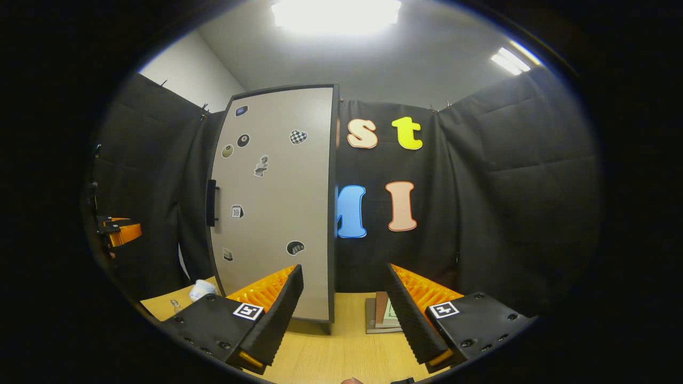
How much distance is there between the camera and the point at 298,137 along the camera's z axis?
1.380 feet

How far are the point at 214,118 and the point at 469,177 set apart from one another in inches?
67.56

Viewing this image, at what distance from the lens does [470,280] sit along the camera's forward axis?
0.626 metres

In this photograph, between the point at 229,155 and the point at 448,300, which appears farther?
the point at 229,155

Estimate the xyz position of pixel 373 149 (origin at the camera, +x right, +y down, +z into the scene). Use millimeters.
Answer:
(192, -329, 1018)

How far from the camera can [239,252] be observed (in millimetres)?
393

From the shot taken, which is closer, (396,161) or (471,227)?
(471,227)

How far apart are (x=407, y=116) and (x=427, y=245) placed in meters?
0.999

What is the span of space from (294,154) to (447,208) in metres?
0.898

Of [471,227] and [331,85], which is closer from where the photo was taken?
[331,85]

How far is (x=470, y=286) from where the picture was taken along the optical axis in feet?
2.012

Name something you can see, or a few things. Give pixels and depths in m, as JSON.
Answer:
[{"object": "handle", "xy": [212, 203], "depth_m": 0.359}]

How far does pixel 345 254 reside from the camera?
0.947 meters

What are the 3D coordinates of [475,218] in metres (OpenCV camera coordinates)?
(0.717, 0.140, 0.710)

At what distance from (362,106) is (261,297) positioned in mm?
1278

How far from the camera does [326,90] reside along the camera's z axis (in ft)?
1.427

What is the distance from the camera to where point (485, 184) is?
691 mm

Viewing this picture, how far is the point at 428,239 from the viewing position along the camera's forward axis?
2.969 feet
